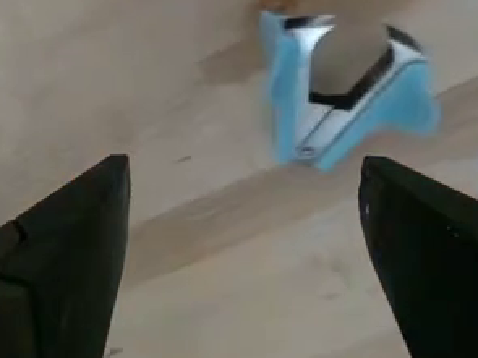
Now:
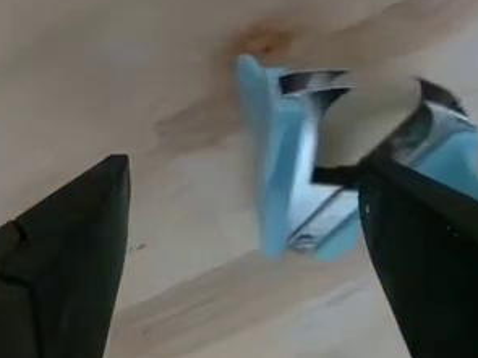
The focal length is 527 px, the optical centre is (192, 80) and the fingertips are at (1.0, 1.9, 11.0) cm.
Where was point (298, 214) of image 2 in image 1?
[301, 130]
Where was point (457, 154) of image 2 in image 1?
[413, 80]
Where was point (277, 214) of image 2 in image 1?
[286, 132]
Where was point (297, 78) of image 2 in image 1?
[295, 23]
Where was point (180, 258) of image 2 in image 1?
[215, 169]
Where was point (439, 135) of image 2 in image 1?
[400, 65]
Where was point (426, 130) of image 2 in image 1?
[391, 62]
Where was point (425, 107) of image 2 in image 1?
[389, 46]
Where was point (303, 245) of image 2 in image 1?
[306, 156]
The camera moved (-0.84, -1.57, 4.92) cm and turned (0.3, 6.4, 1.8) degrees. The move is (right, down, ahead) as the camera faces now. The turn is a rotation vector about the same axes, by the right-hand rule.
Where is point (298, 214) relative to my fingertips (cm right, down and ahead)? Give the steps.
Match in image 1: (301, 130)
Lens distortion: small
Without the rotation = (301, 130) rotated by (-0.3, -6.4, -1.8) degrees = (242, 129)
Shift in y = 129 - 214 = -85 px
Pixels from centre = 129 - 80 = 49 px
Depth = (focal length * move down - pixels from centre * move ahead) / shift = (527 * (-1.57) - 49 * 4.92) / (-85) = (-827.39 - 241.08) / (-85) = -1068.47 / (-85) = 12.6 cm
Right of the camera = (x - centre x) * depth / focal length = (298 - 192) * 12.6 / 527 = 2.5 cm
Down from the camera = (y - centre y) * depth / focal length = (214 - 80) * 12.6 / 527 = 3.2 cm
Offset = (right, down, depth) - fingertips = (2.5, 3.2, 12.6) - (1.0, 1.9, 11.0) = (1.5, 1.3, 1.6) cm
Would the fingertips close on that exact spot? no
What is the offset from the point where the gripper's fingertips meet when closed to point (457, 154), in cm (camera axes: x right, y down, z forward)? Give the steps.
Match in image 1: (413, 80)
Lens distortion: small
Without the rotation = (413, 80) rotated by (-0.3, -6.4, -1.8) degrees = (347, 77)
Shift in x = 347 - 457 = -110 px
Pixels from centre = 347 - 192 = 155 px
Depth = (focal length * move right - pixels from centre * move ahead) / shift = (527 * (-0.84) - 155 * 4.92) / (-110) = (-442.68 - 762.6) / (-110) = -1205.28 / (-110) = 11.0 cm
Right of the camera = (x - centre x) * depth / focal length = (457 - 192) * 11.0 / 527 = 5.5 cm
Down from the camera = (y - centre y) * depth / focal length = (154 - 80) * 11.0 / 527 = 1.5 cm
Offset = (right, down, depth) - fingertips = (5.5, 1.5, 11.0) - (1.0, 1.9, 11.0) = (4.5, -0.4, 0.0) cm
Would the fingertips close on that exact spot? maybe
